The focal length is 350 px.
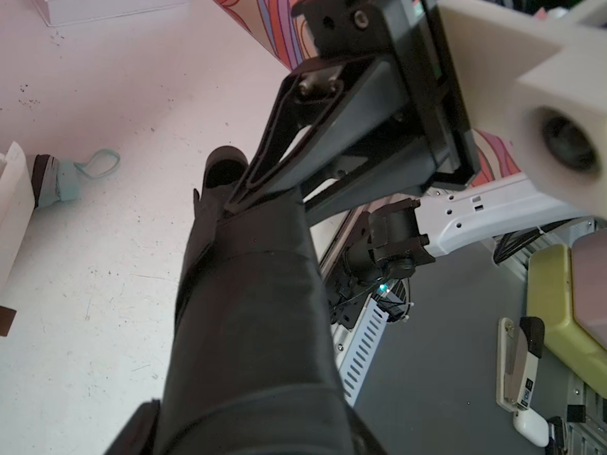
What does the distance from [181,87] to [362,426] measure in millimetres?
585

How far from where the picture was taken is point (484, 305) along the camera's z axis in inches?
27.70

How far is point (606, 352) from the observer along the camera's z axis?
681 mm

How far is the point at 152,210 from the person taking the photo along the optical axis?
0.449 metres

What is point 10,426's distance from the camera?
0.963ft

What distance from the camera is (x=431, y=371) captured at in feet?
1.915

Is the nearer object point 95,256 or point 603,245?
point 95,256

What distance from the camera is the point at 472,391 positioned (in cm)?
60.9

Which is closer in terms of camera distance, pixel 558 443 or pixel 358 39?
pixel 358 39

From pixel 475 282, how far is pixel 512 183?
32.1 centimetres

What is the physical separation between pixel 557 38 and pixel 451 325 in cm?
59.4

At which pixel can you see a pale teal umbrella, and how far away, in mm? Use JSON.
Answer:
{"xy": [65, 179], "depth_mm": 376}

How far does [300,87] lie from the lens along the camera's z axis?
16.6 cm

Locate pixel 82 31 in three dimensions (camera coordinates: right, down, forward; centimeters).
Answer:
(-35.0, -29.2, 49.2)

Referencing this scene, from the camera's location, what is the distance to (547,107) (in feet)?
0.348

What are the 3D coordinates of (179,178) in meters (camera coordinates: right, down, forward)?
(-0.185, -0.069, 0.487)

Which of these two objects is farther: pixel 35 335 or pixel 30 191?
pixel 35 335

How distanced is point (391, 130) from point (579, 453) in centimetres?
75.7
